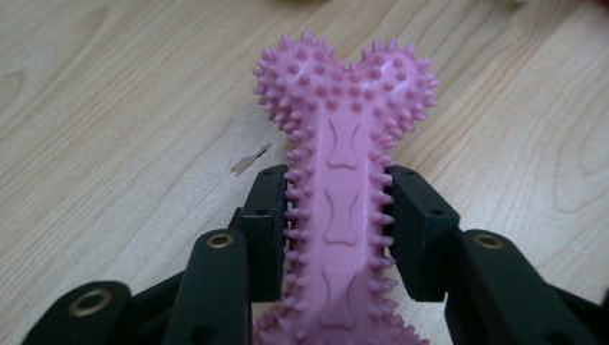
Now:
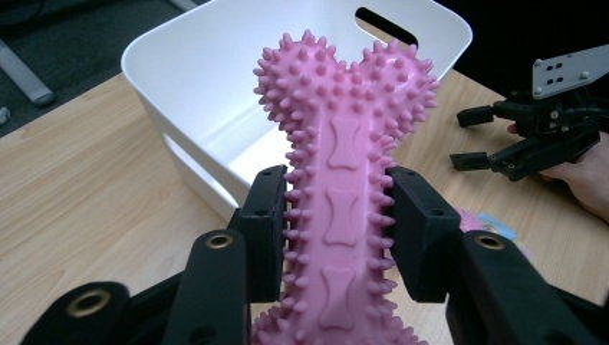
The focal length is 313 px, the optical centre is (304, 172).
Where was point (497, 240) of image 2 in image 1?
on the gripper
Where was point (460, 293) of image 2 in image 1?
on the gripper
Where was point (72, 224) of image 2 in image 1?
out of view
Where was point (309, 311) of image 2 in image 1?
moved
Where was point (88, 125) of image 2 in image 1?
out of view
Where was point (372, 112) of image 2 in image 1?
moved
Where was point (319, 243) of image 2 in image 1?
moved
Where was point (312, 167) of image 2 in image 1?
moved
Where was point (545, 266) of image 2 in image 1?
out of view
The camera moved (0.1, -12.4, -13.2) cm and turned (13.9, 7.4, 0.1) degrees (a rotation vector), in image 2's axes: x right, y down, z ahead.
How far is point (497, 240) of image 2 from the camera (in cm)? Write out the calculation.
In image 1: it moves with the camera, so can't triangulate
Depth ≈ 6.9 cm
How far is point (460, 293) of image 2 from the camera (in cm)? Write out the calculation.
In image 1: it moves with the camera, so can't triangulate
Depth ≈ 7.0 cm
